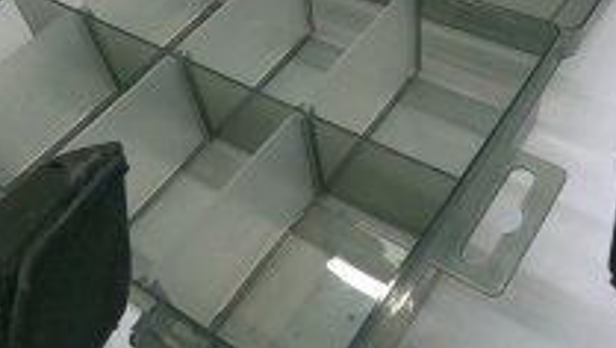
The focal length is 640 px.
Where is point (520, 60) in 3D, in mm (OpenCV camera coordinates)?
(67, -36, 201)

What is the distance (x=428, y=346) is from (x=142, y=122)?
0.107 meters

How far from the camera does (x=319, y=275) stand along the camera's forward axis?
193 mm

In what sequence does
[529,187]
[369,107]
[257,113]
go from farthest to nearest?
[369,107] → [257,113] → [529,187]

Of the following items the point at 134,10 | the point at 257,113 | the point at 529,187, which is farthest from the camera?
the point at 134,10

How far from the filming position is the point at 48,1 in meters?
0.225

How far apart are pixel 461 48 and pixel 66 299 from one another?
0.557ft

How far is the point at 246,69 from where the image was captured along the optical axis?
0.232 metres

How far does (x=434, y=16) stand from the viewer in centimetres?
21.1

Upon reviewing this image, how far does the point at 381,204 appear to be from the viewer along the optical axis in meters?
0.191

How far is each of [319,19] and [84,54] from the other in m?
0.089

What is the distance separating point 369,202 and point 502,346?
0.054 m

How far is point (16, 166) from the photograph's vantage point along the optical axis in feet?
0.737

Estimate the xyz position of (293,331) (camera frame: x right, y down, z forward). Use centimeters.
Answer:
(-0.4, 4.4, 18.4)

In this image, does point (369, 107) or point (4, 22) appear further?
point (4, 22)

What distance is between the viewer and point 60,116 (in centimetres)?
23.1

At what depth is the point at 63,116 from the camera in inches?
9.12

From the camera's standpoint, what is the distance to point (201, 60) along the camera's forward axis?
0.210 meters

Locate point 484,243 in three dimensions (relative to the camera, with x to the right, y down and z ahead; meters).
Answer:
(0.043, 0.017, 0.158)

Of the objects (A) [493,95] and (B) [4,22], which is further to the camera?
(B) [4,22]

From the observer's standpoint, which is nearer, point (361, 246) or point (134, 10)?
point (361, 246)

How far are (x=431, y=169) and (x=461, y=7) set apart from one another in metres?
0.068
